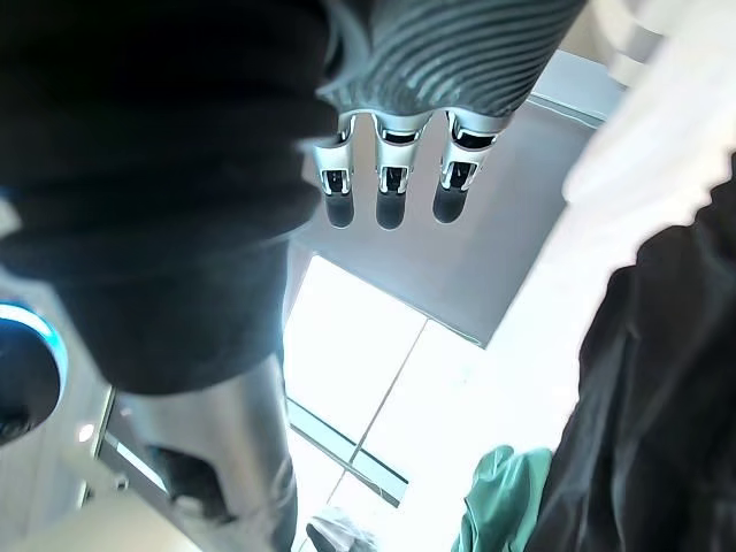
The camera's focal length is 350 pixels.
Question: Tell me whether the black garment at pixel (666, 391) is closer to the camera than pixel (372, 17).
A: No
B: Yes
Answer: A

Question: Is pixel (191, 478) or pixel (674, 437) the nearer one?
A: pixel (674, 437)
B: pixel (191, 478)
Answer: B

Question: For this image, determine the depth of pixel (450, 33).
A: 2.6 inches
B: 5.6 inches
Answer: A

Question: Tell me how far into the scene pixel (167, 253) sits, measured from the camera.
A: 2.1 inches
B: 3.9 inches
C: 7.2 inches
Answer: A

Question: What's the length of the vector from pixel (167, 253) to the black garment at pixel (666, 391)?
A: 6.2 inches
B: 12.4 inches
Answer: B

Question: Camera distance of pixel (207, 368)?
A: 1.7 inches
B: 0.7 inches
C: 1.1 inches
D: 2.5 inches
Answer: D

